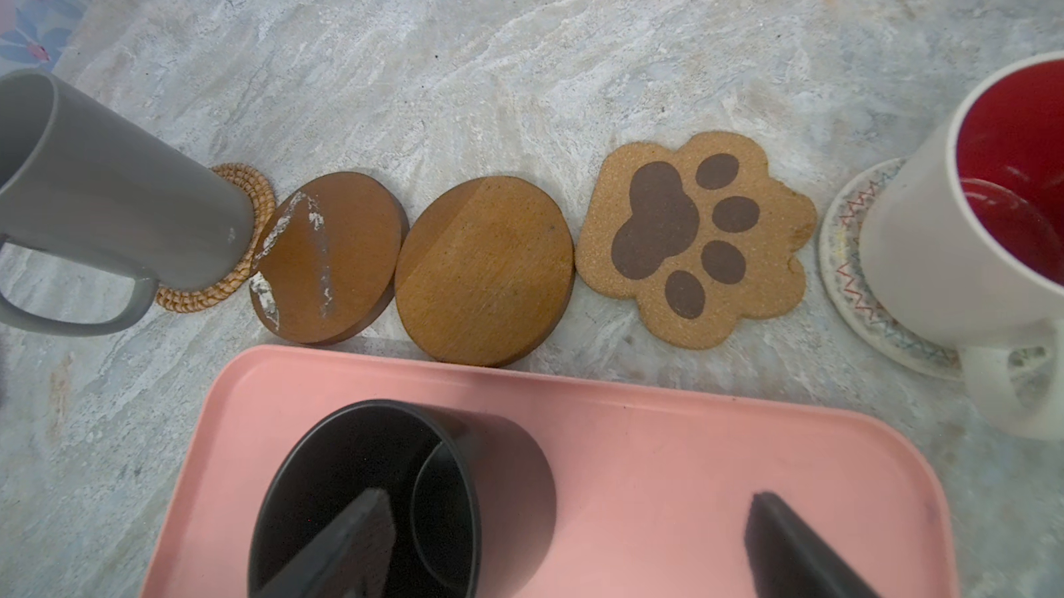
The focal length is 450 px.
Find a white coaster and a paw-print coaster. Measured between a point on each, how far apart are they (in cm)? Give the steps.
White coaster: at (847, 256), depth ≈ 22.2 cm
Paw-print coaster: at (697, 239), depth ≈ 24.1 cm
Difference across the image ≈ 7.0 cm
Depth difference = 24.1 - 22.2 = 1.9 cm
Total distance = sqrt(difference across the image^2 + depth difference^2) = sqrt(7.0^2 + 1.9^2) = 7.3 cm
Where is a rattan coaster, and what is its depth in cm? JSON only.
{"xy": [265, 202], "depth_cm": 32.1}
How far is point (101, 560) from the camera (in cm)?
26.5
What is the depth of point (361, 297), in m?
0.270
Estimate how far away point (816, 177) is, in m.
0.245
